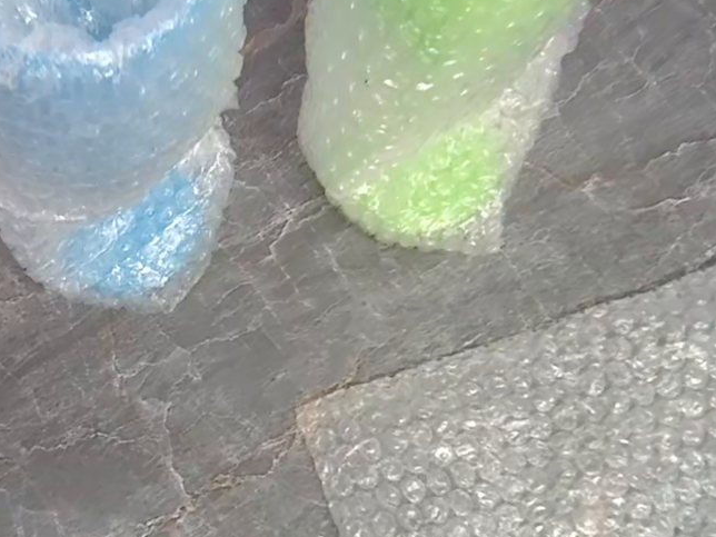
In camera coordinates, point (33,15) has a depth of 19.8 centimeters.
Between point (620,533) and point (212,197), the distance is 20.4 centimeters.
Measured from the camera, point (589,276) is 36.2 centimeters away.
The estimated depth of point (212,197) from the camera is 32.9 centimeters.
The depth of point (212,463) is 30.4 centimeters.
